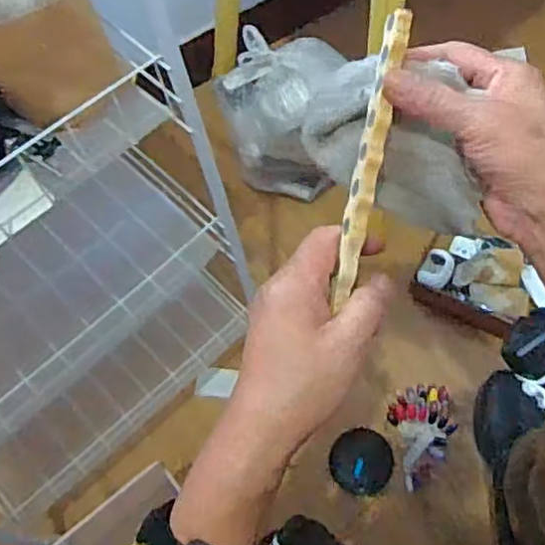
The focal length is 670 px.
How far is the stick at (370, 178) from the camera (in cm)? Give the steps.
Opposite edges: (400, 7), (337, 315)
Real size ≈ 17.3 cm
Apparent size = √((400 - 337)² + (315 - 7)²) = 314 px
Distance from the camera = focal length · real size / apparent size = 670 · 17.3 / 314 = 36.9 cm
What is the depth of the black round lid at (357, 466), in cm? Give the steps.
Opposite edges: (361, 427), (361, 497)
Real size ≈ 9.2 cm
Apparent size = 497 - 427 = 70 px
Distance from the camera = focal length · real size / apparent size = 670 · 9.2 / 70 = 88.1 cm
